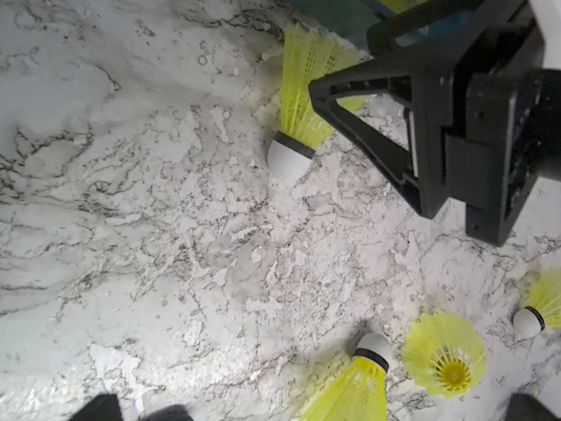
Would panning the wrist camera slightly left bring the neon yellow shuttlecock located at (443, 352) nearer the image centre? Answer: No.
If the neon yellow shuttlecock located at (443, 352) were nudged away from the picture's centre line, which way would it travel, right or left? Answer: Right.
Rotate this image 180 degrees: would the neon yellow shuttlecock located at (443, 352) then appear lower than the stray shuttlecock located at (288, 161)? Answer: No.
If this photo were rotated 180 degrees, which would then sit nearer the top edge, the neon yellow shuttlecock located at (443, 352) or the stray shuttlecock located at (288, 161)? Answer: The neon yellow shuttlecock.
Would the stray shuttlecock located at (288, 161) need a longer hook than the neon yellow shuttlecock located at (443, 352) to pull it in to the camera? Answer: No.
A helper must lay a rope straight from the camera to one object. Which requires the shortest rope, the neon yellow shuttlecock located at (443, 352) or the stray shuttlecock located at (288, 161)? Answer: The stray shuttlecock.
